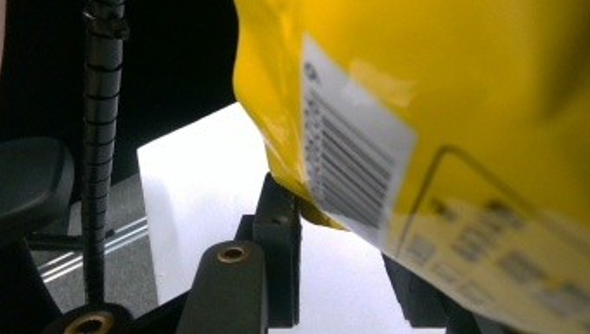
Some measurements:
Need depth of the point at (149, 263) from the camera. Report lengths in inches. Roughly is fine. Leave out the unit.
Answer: 43
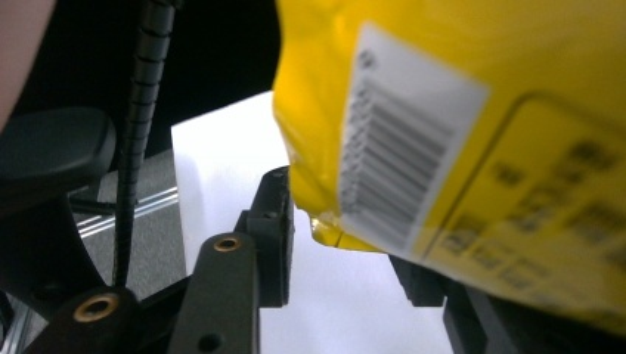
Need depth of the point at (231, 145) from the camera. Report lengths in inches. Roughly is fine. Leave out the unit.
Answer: 12
